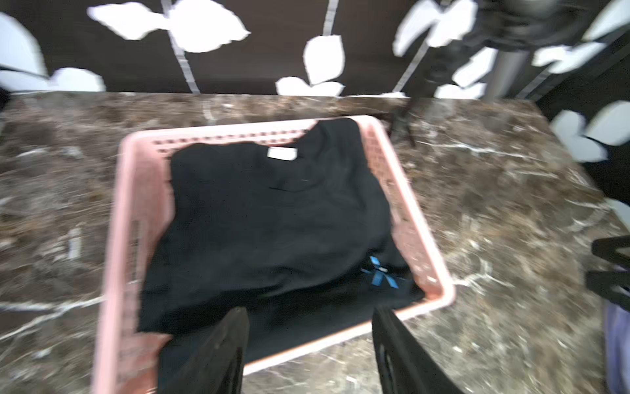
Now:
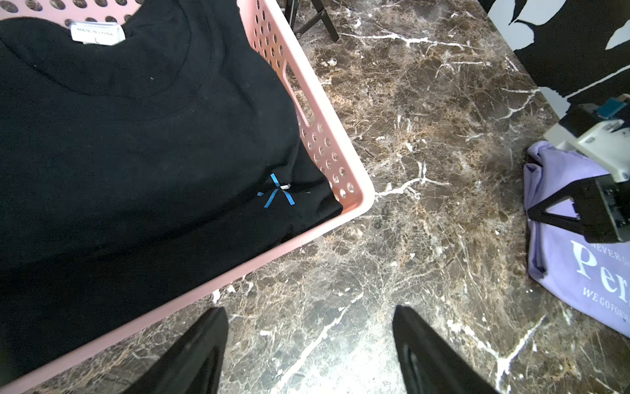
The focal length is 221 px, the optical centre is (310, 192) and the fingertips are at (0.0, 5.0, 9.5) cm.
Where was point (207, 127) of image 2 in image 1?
[332, 215]
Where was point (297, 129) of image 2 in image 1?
[390, 224]
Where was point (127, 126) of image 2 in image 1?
[288, 209]
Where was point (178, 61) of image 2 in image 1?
[322, 172]
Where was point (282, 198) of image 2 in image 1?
[384, 279]
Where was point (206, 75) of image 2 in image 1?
[337, 182]
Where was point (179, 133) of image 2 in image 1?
[315, 217]
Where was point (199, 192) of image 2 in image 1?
[325, 261]
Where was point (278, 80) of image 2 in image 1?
[382, 191]
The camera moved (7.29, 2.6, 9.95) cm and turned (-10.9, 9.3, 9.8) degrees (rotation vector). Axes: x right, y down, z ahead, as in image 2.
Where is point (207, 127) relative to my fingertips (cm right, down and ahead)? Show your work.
Match in image 1: (332, 215)
Lens distortion: small
Without the rotation = (332, 215) rotated by (10.9, -9.3, -9.8) degrees = (296, 172)
Shift in x = 296 - 207 = 89 px
Pixels from centre = 296 - 310 = -14 px
Depth = (focal length × move right - pixels from centre × move ahead) / shift = (221 × 7.29 - (-14) × 9.95) / 89 = (1611.09 - (-139.3)) / 89 = 1750.39 / 89 = 19.7 cm
Right of the camera ≈ -9.2 cm
Down from the camera ≈ -5.4 cm
From the fingertips = (right, down, depth) - fingertips = (-9.2, -5.4, 19.7) - (0.0, 5.0, 9.5) = (-9.2, -10.4, 10.2) cm
Between the fingers? no
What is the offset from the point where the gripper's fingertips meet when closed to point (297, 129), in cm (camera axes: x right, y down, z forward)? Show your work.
Match in image 1: (390, 224)
Lens distortion: small
Without the rotation = (390, 224) rotated by (10.9, -9.3, -9.8) degrees = (352, 171)
Shift in x = 352 - 297 = 55 px
Pixels from centre = 352 - 310 = 42 px
Depth = (focal length × move right - pixels from centre × move ahead) / shift = (221 × 7.29 - 42 × 9.95) / 55 = (1611.09 - 417.9) / 55 = 1193.19 / 55 = 21.7 cm
Right of the camera ≈ -1.3 cm
Down from the camera ≈ -5.8 cm
From the fingertips = (right, down, depth) - fingertips = (-1.3, -5.8, 21.7) - (0.0, 5.0, 9.5) = (-1.3, -10.8, 12.2) cm
Between the fingers? no
